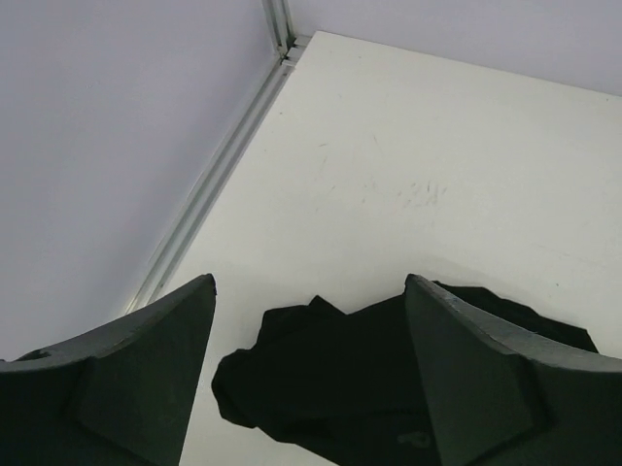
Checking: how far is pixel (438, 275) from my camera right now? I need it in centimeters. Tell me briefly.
From the lens, pixel (438, 275) is about 45.0 centimeters away.

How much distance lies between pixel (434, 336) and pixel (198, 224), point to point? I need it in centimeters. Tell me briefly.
Between pixel (434, 336) and pixel (198, 224), the distance is 46.9 centimeters.

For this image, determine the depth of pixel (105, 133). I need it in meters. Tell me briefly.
The distance between the lens and pixel (105, 133) is 0.414 meters.

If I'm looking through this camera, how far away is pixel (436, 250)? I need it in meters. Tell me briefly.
Pixel (436, 250) is at a depth of 0.462 meters.

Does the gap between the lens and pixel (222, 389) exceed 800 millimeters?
no

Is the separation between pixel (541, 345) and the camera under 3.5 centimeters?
no

